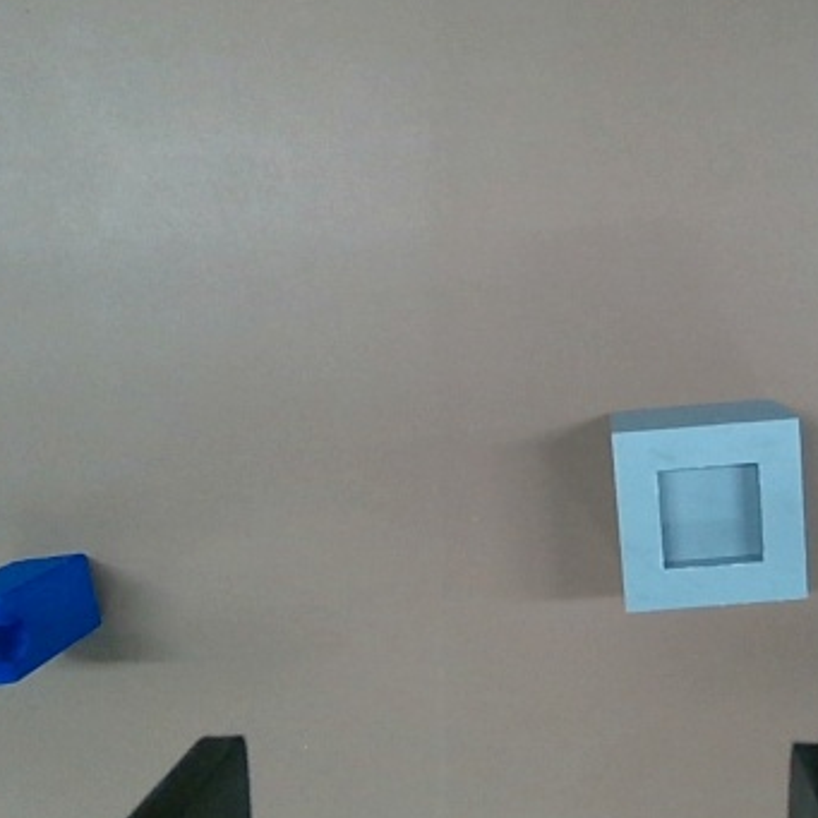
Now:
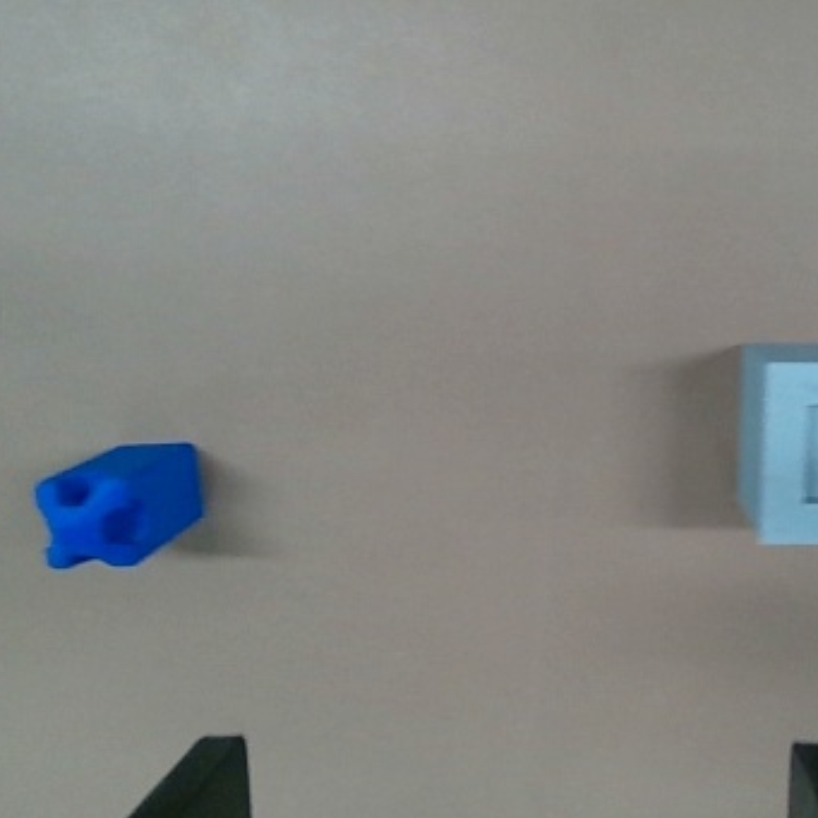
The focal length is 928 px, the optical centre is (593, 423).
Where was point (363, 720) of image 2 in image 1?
[275, 816]
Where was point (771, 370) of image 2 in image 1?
[617, 441]
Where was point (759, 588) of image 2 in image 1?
[654, 652]
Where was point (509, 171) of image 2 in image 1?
[366, 266]
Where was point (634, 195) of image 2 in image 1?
[489, 278]
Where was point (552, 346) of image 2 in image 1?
[425, 430]
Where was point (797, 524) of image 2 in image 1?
[661, 589]
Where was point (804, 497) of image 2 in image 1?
[665, 562]
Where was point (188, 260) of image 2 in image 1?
[65, 376]
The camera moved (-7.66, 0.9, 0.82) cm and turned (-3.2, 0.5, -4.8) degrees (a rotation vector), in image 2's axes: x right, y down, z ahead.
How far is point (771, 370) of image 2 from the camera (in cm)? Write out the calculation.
Match in image 1: (617, 441)
Lens distortion: small
Corrected for the turn = (617, 441) rotated by (3.2, -0.5, 4.8) degrees = (609, 391)
Disparity in x = 609 - 771 = -162 px
Pixels from centre = 609 - 593 = 16 px
Depth = (focal length * move right - pixels from centre * move ahead) / disparity = (928 * (-7.66) - 16 * 0.82) / (-162) = (-7108.48 - 13.12) / (-162) = -7121.6 / (-162) = 44.0 cm
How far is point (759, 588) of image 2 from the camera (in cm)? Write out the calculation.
Match in image 1: (654, 652)
Lens distortion: small
Corrected for the turn = (654, 652) rotated by (3.2, -0.5, 4.8) degrees = (628, 602)
Disparity in x = 628 - 759 = -131 px
Pixels from centre = 628 - 593 = 35 px
Depth = (focal length * move right - pixels from centre * move ahead) / disparity = (928 * (-7.66) - 35 * 0.82) / (-131) = (-7108.48 - 28.7) / (-131) = -7137.18 / (-131) = 54.5 cm
